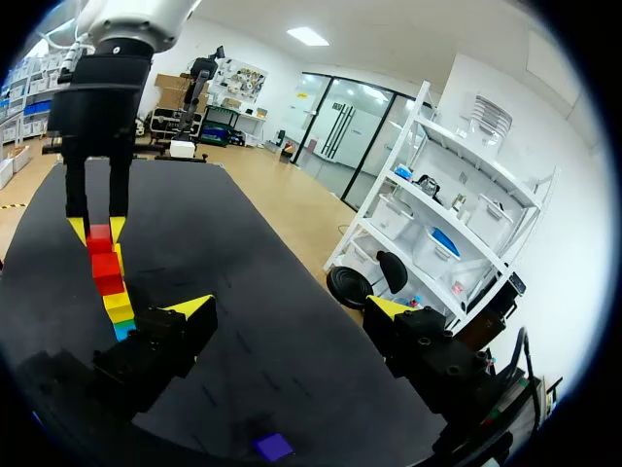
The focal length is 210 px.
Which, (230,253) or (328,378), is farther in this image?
(230,253)

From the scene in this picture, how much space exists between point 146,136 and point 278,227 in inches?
123.00

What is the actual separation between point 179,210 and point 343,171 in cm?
360.0

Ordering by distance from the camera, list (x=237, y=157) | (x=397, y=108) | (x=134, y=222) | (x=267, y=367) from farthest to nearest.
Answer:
(x=237, y=157)
(x=397, y=108)
(x=134, y=222)
(x=267, y=367)

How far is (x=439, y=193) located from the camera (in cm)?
142.5

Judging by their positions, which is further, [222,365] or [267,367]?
[267,367]

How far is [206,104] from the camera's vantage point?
288.3 cm

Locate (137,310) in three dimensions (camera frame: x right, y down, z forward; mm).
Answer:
(-223, 120, 206)

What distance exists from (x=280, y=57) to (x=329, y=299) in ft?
15.767

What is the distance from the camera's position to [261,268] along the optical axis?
0.399 metres

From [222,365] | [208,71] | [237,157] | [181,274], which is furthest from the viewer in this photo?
[237,157]

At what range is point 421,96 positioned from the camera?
103.4cm

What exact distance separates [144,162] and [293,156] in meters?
4.218

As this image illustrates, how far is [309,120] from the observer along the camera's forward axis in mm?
4080

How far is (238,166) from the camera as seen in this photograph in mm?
3066

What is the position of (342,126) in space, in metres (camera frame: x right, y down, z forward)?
(0.896, -1.898, 3.565)

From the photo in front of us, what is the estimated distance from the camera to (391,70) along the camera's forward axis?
2.431 meters

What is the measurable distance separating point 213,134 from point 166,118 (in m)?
1.043

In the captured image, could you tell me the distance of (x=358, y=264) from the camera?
1514 mm

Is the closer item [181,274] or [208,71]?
[181,274]

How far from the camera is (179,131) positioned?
210.9 cm

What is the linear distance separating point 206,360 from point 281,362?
106 mm

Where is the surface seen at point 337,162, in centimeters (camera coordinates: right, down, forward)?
(80.0, -120.2, 376.6)
